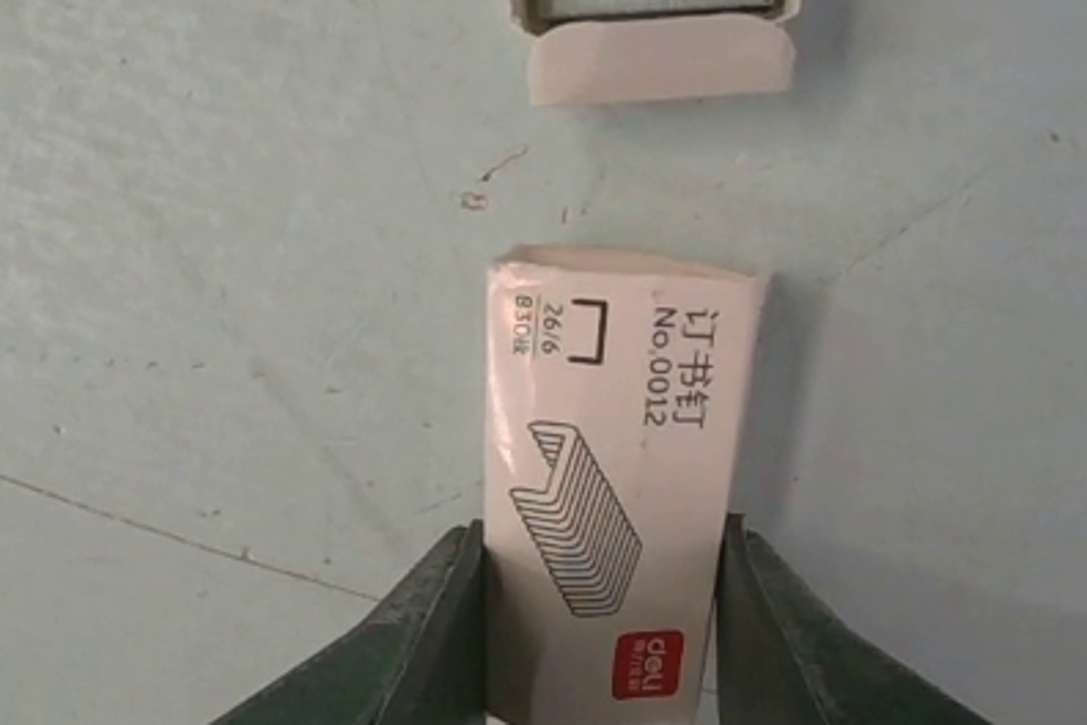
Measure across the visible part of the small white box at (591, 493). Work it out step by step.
True span ~ 2.6 cm
Edges: (487, 484), (725, 506)
Apparent span = sqrt((725 - 487)**2 + (506 - 484)**2) = 239 px
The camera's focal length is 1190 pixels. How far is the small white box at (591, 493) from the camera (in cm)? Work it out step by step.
Distance from the camera = focal length * true span / apparent span = 1190 * 2.6 / 239 = 12.9 cm
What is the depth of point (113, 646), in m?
0.16
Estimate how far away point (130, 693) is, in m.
0.16
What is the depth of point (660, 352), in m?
0.12
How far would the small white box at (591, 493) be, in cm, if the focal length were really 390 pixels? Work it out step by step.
Distance from the camera = focal length * true span / apparent span = 390 * 2.6 / 239 = 4.2 cm
